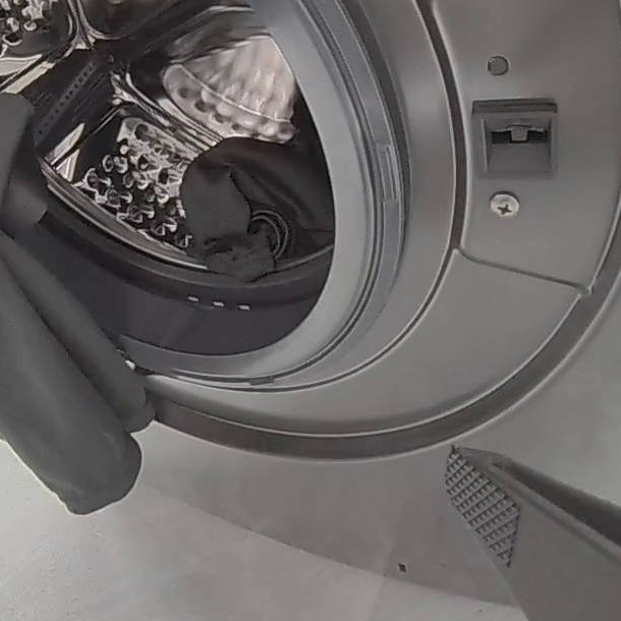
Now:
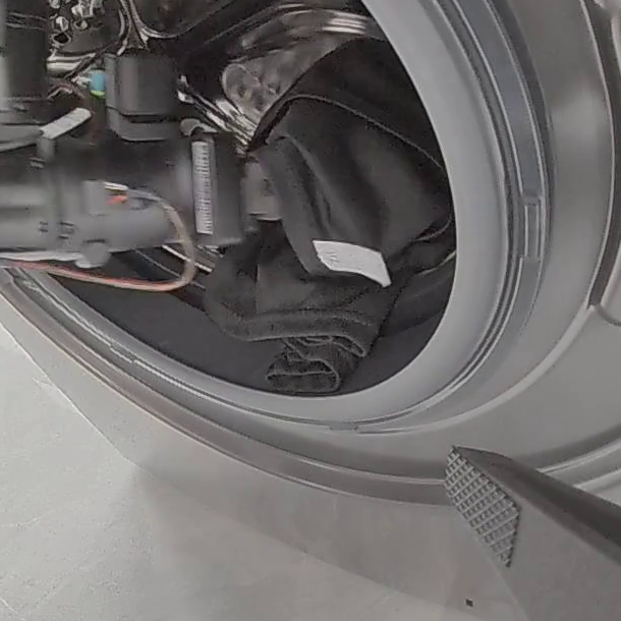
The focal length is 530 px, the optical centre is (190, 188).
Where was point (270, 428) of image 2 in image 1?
[202, 394]
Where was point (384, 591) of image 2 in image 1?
[325, 565]
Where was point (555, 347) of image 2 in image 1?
[429, 287]
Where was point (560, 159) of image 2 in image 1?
[406, 116]
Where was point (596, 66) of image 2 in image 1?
[424, 38]
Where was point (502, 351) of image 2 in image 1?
[386, 294]
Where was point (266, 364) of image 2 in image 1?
[196, 333]
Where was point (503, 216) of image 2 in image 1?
[366, 167]
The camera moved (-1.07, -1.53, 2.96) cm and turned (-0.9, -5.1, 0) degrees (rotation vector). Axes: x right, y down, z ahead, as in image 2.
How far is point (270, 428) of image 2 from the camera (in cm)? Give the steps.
In image 1: (202, 394)
Lens distortion: too large to triangulate
Depth ≈ 29.6 cm
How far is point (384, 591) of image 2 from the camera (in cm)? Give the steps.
In image 1: (325, 565)
Lens distortion: too large to triangulate
Depth ≈ 39.8 cm
